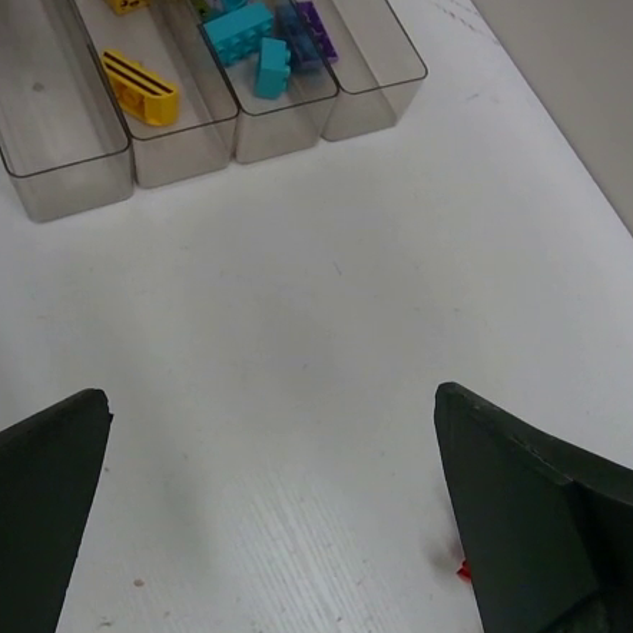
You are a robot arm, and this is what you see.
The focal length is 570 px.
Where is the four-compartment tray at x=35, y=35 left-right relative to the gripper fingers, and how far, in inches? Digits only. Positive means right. -7.7
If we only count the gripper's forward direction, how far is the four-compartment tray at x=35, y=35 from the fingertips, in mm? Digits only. 382
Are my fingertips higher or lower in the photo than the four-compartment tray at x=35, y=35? lower
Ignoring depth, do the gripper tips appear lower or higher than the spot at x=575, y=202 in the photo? lower
